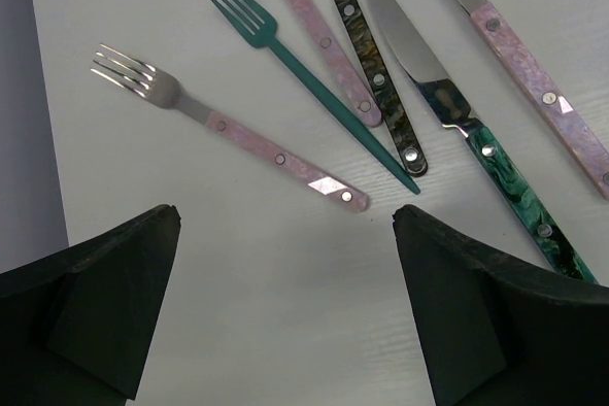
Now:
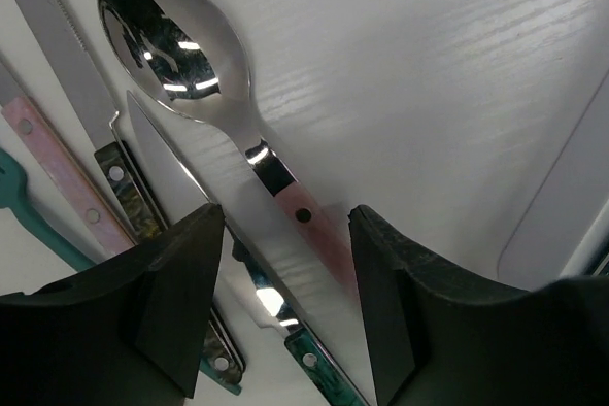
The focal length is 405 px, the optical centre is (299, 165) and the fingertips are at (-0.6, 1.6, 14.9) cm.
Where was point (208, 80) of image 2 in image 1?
out of view
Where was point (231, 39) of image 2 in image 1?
out of view
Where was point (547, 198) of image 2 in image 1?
out of view
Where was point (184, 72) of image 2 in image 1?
out of view
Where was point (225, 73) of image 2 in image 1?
out of view
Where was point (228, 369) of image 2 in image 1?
[416, 160]
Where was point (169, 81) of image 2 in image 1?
out of view
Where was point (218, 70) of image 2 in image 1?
out of view
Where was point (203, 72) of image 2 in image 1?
out of view
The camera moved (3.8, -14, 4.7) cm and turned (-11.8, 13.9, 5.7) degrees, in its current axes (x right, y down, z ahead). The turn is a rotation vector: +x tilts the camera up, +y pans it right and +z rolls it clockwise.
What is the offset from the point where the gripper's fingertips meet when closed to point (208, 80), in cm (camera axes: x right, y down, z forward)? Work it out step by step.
Same point in image 1: out of view, so can't triangulate
Depth by eye ~ 14.4 cm
Right of the camera = (x - centre x) * depth / focal length = (208 - 299) * 14.4 / 405 = -3.2 cm
Down from the camera = (y - centre y) * depth / focal length = (80 - 165) * 14.4 / 405 = -3.0 cm
Offset = (right, down, depth) - fingertips = (-3.2, -3.0, 14.4) - (-0.6, 1.6, 14.9) = (-2.6, -4.6, -0.5) cm
Is that point where the fingertips would close? no
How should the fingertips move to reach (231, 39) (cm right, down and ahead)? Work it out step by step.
Same point in image 1: out of view, so can't triangulate
Depth by eye ~ 14.5 cm
Right of the camera = (x - centre x) * depth / focal length = (231 - 299) * 14.5 / 405 = -2.4 cm
Down from the camera = (y - centre y) * depth / focal length = (39 - 165) * 14.5 / 405 = -4.5 cm
Offset = (right, down, depth) - fingertips = (-2.4, -4.5, 14.5) - (-0.6, 1.6, 14.9) = (-1.8, -6.1, -0.4) cm
Is that point where the fingertips would close? no
